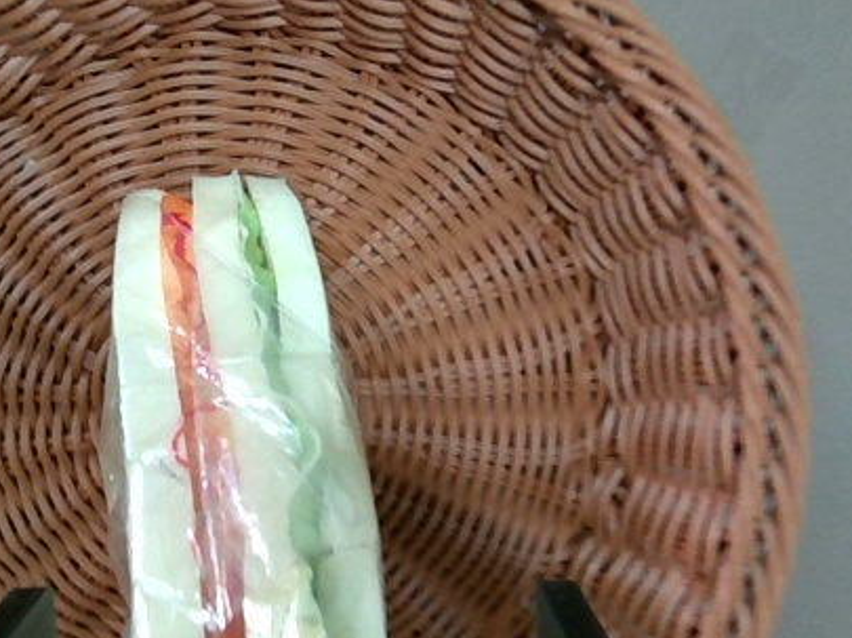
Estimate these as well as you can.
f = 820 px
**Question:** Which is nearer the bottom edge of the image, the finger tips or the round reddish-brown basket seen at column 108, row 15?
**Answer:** the finger tips

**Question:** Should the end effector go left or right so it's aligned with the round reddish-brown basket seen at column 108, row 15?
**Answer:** left

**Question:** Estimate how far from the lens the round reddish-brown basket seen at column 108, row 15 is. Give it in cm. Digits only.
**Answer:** 22.7

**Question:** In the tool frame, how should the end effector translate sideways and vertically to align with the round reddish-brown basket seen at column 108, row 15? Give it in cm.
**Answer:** 5.5 left, 11.8 up

